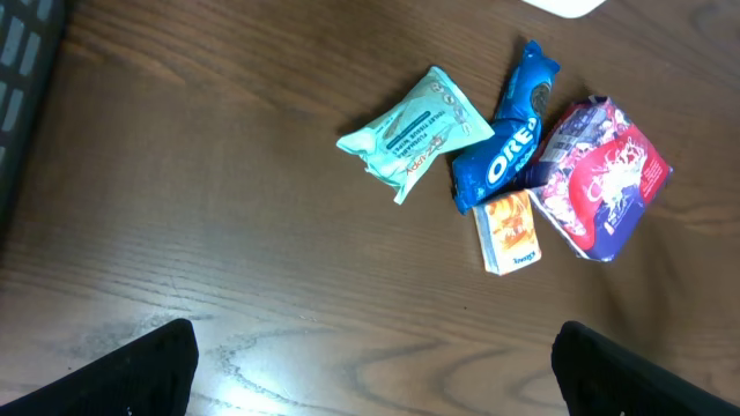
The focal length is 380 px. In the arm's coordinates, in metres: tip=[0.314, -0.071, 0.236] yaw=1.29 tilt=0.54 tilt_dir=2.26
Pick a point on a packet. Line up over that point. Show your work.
Packet: pixel (433, 125)
Spot straight below the gripper: (281, 242)
Offset right in the image ≈ 0.121 m
Offset up in the image ≈ 0.101 m
Image right, in the arm's axes = (cos(yaw), sin(yaw)) = (cos(1.29), sin(1.29)) = (0.277, 0.961)
Image up, in the arm's axes = (-sin(yaw), cos(yaw)) = (-0.961, 0.277)
Move = offset right × image right + offset up × image up = 0.121 × (0.277, 0.961) + 0.101 × (-0.961, 0.277) = (-0.064, 0.144) m
Target = tip + move = (0.314, -0.071) + (-0.064, 0.144) = (0.250, 0.073) m
Length of the move = √((-0.064)² + 0.144²) = 0.158 m
Lined up to begin with (within 0.02 m)? 0.158 ≥ 0.02, so no
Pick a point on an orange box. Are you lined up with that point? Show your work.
Orange box: pixel (510, 246)
Spot straight below the gripper: (281, 242)
Offset right in the image ≈ 0.213 m
Offset up in the image ≈ -0.006 m
Image right, in the arm's axes = (cos(yaw), sin(yaw)) = (cos(1.29), sin(1.29)) = (0.277, 0.961)
Image up, in the arm's axes = (-sin(yaw), cos(yaw)) = (-0.961, 0.277)
Move = offset right × image right + offset up × image up = 0.213 × (0.277, 0.961) + (-0.006) × (-0.961, 0.277) = (0.065, 0.203) m
Target = tip + move = (0.314, -0.071) + (0.065, 0.203) = (0.379, 0.132) m
Length of the move = √(0.065² + 0.203²) = 0.213 m
Lined up (within 0.02 m)? 0.213 ≥ 0.02, so no
